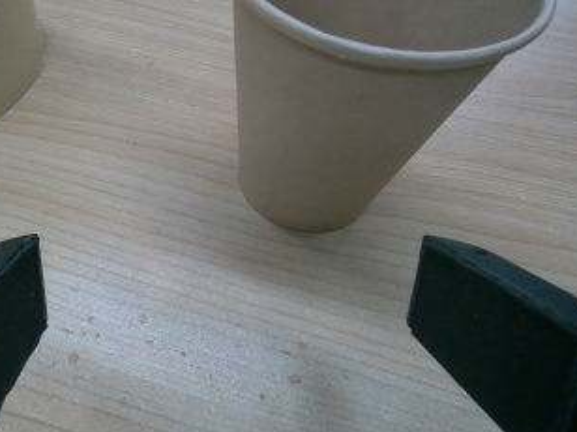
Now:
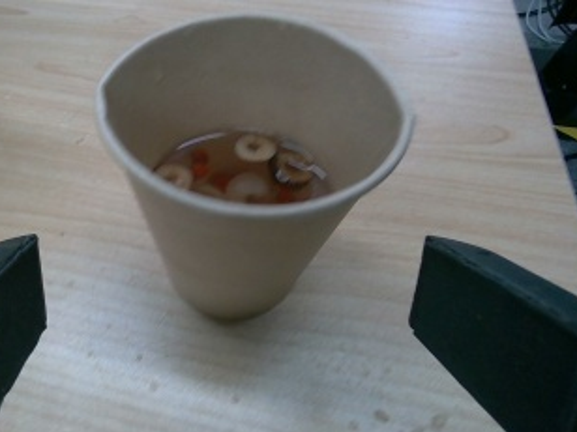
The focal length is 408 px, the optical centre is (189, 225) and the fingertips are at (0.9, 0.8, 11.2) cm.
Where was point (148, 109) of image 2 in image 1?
out of view
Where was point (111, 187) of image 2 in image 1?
[184, 108]
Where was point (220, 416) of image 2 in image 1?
[294, 316]
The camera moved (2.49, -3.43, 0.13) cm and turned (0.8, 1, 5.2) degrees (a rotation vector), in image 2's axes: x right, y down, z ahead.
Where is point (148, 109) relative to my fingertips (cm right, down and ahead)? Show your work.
In image 1: out of view, so can't triangulate
Depth ~ 12.4 cm
Right of the camera = (x - centre x) * depth / focal length = (148 - 189) * 12.4 / 408 = -1.2 cm
Down from the camera = (y - centre y) * depth / focal length = (109 - 225) * 12.4 / 408 = -3.5 cm
From the fingertips = (right, down, depth) - fingertips = (-1.2, -3.5, 12.4) - (0.9, 0.8, 11.2) = (-2.1, -4.3, 1.2) cm
Between the fingers? no
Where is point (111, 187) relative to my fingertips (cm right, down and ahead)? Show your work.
In image 1: (184, 108)
Lens distortion: small
With the camera's turn undone = (184, 108) rotated by (-0.8, -1, -5.2) degrees = (167, 115)
Shift in y = 115 - 187 = -72 px
Pixels from centre = 115 - 225 = -110 px
Depth = (focal length * move down - pixels from centre * move ahead) / shift = (408 * (-3.43) - (-110) * 0.13) / (-72) = (-1399.44 - (-14.3)) / (-72) = -1385.14 / (-72) = 19.2 cm
Right of the camera = (x - centre x) * depth / focal length = (111 - 189) * 19.2 / 408 = -3.7 cm
Down from the camera = (y - centre y) * depth / focal length = (187 - 225) * 19.2 / 408 = -1.8 cm
From the fingertips = (right, down, depth) - fingertips = (-3.7, -1.8, 19.2) - (0.9, 0.8, 11.2) = (-4.6, -2.6, 8.0) cm
Between the fingers? no
